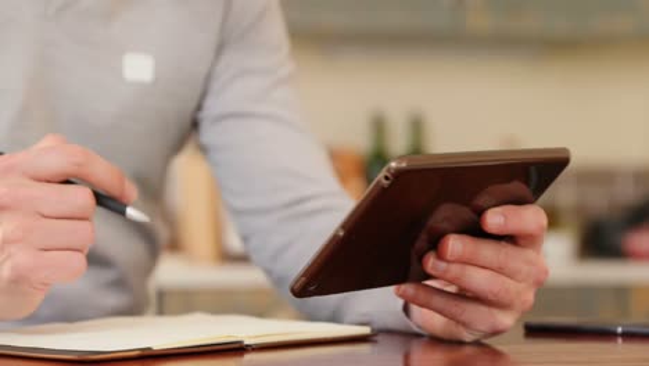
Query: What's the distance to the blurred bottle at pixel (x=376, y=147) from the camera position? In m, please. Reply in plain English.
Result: Relative to the camera, the blurred bottle at pixel (x=376, y=147) sits at a depth of 3.40 m.
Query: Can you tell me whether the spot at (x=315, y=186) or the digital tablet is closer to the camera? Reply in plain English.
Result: Comparing how far the spot at (x=315, y=186) and the digital tablet are from the camera, the nearer is the digital tablet.
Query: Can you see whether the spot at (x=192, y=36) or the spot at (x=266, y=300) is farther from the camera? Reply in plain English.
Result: Comparing how far the spot at (x=192, y=36) and the spot at (x=266, y=300) are from the camera, the farther is the spot at (x=266, y=300).
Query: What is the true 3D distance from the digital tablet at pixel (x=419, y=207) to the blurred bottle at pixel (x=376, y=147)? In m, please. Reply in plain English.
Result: The distance of the digital tablet at pixel (x=419, y=207) from the blurred bottle at pixel (x=376, y=147) is about 2.08 m.
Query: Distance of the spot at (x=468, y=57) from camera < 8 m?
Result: yep
